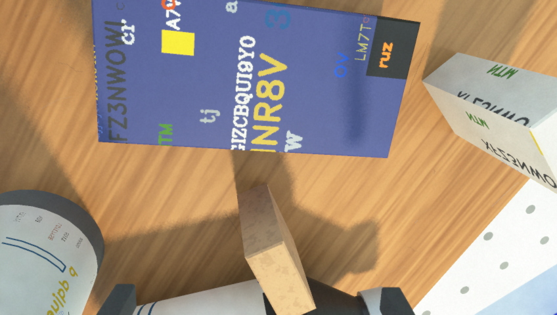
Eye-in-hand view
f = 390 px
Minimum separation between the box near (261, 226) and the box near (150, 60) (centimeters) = 3
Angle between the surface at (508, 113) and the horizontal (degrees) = 90
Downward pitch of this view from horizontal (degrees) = 65
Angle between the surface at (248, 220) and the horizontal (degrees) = 90
